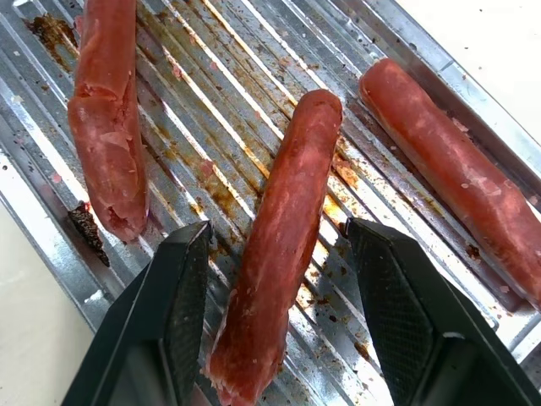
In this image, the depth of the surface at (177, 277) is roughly 0.070 metres.
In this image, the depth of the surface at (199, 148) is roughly 0.116 metres.
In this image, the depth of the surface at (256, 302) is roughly 0.087 metres.
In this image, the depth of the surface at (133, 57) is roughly 0.107 metres.
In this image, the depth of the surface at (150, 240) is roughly 0.106 metres.
